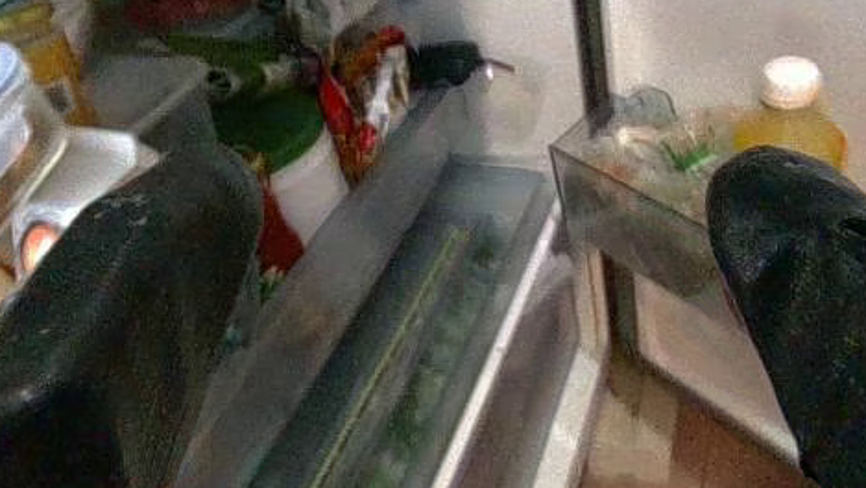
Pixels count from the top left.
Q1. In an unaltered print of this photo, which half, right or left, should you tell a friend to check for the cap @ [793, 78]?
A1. right

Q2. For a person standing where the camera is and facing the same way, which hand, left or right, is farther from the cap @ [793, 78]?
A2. left

